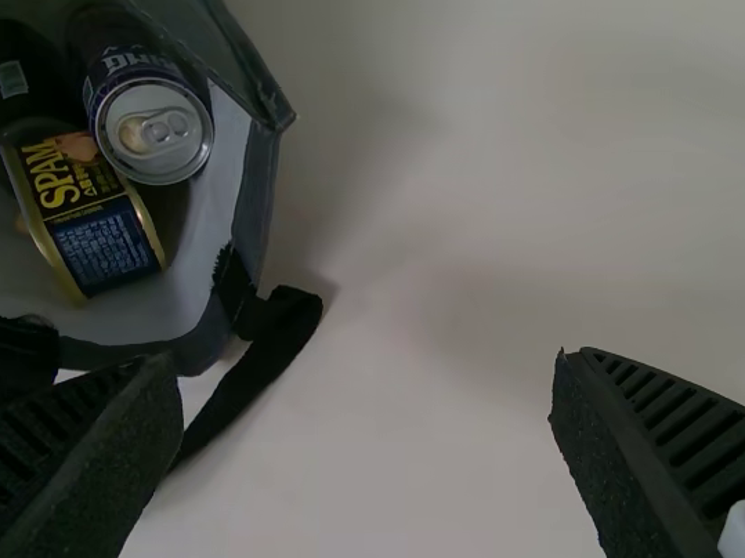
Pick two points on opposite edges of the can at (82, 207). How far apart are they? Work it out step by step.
Real size ≈ 4.9 cm
Edges: (30, 229), (132, 188)
Size in the image = √((132 - 30)² + (229 - 188)²) = 110 px
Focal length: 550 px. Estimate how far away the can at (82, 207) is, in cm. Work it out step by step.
Distance from the camera = focal length × real size / size in the image = 550 × 4.9 / 110 = 24.5 cm
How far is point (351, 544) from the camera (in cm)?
21.3
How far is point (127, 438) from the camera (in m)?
0.093
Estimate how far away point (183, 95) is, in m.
0.267
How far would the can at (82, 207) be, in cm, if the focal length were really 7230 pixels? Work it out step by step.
Distance from the camera = focal length × real size / size in the image = 7230 × 4.9 / 110 = 322.1 cm
